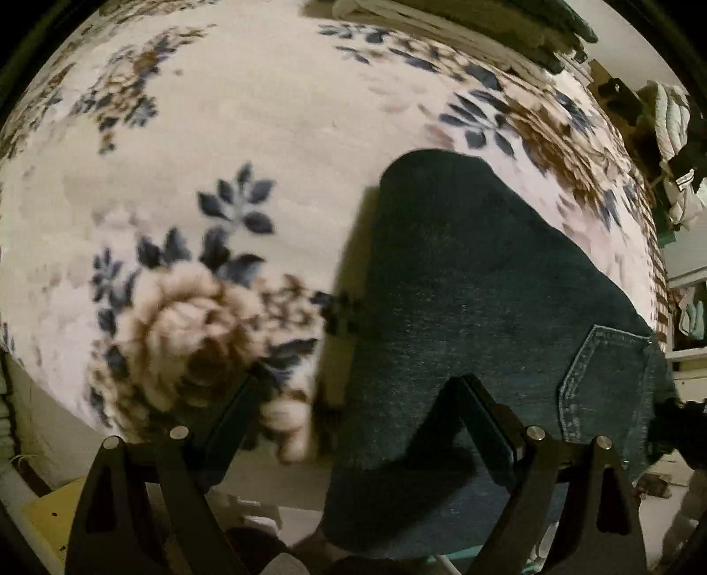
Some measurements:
From this vantage point, how far off is point 300,189? Write numbers in words. Answer: Fifteen centimetres
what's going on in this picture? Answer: a dark denim garment with a pocket is lying on a cream floral-patterned cloth, with folded fabric stacked at the far edge and black gripper fingers in the foreground.
What's the camera's distance to the jeans at 477,288? Write numbers in words. Answer: Twelve centimetres
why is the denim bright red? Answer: it isn't red, it's a dark blue.
distance camera the floral blanket at 265,111
Write numbers in words. Answer: Fifteen centimetres
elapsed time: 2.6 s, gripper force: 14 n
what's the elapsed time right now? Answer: 2.6 s
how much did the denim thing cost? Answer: can't tell from a photo.
What's the distance from my viewpoint to point 177,410? Write numbers in words. Answer: Twelve centimetres
